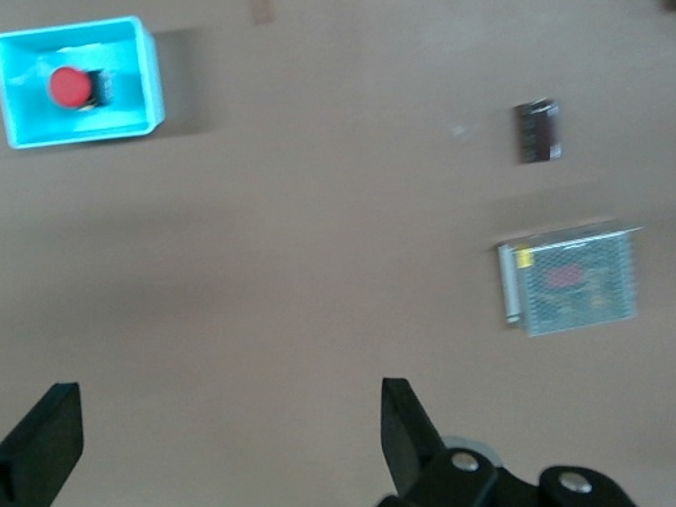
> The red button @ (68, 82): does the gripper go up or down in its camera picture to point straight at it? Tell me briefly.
Move the hand up.
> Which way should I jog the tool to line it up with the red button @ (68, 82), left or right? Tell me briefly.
Left, judging by the image.
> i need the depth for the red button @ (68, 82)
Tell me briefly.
I'd say 475 mm.
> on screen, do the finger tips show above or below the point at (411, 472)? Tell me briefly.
The finger tips appear above the point at (411, 472) in the picture.
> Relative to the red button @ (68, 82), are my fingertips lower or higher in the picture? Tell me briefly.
The fingertips are lower in the picture.
